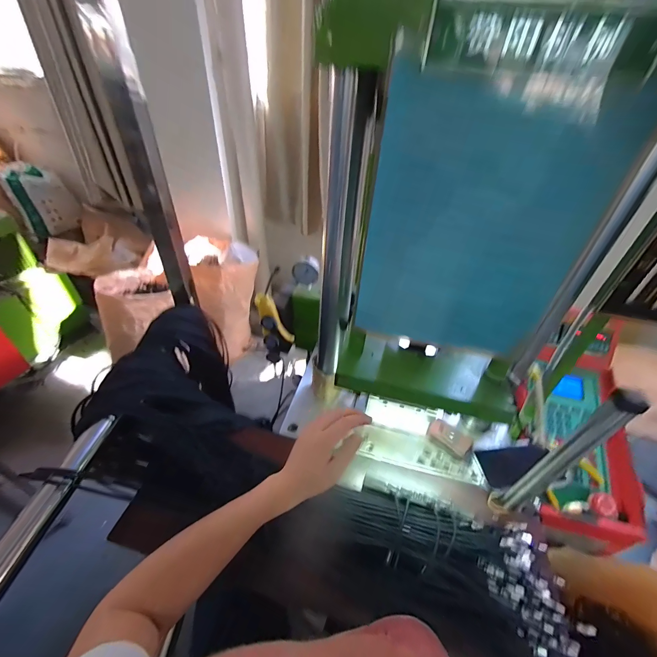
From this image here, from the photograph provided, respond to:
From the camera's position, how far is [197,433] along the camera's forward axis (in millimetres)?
567

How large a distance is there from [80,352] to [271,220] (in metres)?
1.601

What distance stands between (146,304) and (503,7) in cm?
133.0

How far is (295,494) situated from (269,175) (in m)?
2.135

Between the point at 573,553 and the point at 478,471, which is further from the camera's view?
the point at 573,553

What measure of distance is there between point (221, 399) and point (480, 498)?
0.619 meters

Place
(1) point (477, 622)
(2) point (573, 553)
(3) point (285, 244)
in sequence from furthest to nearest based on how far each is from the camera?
(3) point (285, 244) > (2) point (573, 553) > (1) point (477, 622)

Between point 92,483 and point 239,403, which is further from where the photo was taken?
point 239,403

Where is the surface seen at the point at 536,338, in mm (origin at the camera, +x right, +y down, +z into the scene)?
(316, 16, 464)

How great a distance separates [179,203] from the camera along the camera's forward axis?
156.9 cm

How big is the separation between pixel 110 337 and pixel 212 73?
128.8 centimetres

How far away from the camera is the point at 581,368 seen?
693 millimetres

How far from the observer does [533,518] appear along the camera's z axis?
50.7cm

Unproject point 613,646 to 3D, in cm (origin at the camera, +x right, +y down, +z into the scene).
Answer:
(56.7, 63.1, 60.6)

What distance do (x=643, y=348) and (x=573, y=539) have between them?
1867 mm

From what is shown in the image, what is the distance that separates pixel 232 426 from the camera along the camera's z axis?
612 millimetres

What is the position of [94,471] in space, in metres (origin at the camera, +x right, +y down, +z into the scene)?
(-0.332, 0.203, 0.432)

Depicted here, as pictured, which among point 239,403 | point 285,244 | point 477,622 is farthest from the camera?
point 285,244

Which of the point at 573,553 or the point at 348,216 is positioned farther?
the point at 573,553

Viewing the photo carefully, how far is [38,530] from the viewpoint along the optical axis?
0.377 meters

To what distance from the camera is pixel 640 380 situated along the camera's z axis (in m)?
1.773

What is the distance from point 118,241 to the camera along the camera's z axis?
7.227 feet

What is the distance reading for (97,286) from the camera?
130.7 cm
